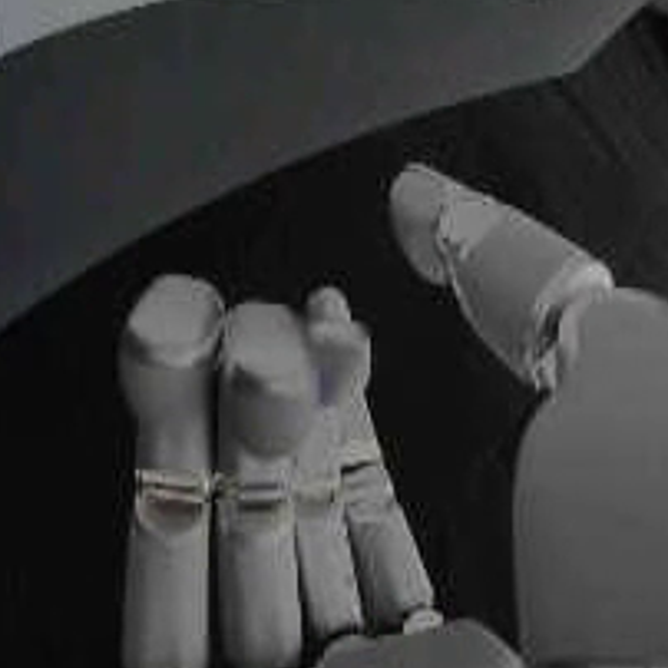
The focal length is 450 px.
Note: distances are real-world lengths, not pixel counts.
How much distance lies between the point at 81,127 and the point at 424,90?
334 millimetres

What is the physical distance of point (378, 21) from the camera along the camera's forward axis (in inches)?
10.88

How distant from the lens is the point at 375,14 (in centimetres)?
26.7

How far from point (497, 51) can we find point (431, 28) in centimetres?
16.1

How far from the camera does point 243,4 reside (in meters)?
0.198

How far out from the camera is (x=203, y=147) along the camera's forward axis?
0.904 feet

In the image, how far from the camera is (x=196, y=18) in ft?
0.612

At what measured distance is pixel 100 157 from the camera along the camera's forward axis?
0.711ft

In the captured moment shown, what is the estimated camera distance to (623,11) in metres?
0.538

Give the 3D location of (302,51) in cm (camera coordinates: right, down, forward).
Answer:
(-2.4, -13.8, 25.8)

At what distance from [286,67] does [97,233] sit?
0.142m

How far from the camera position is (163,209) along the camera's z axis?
301 mm

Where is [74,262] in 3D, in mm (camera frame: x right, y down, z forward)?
(-170, -38, 270)

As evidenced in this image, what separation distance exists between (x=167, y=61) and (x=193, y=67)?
1.8 centimetres

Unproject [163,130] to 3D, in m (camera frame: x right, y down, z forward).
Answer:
(-0.098, -0.090, 0.237)

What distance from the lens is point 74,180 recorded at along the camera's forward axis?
0.703 feet
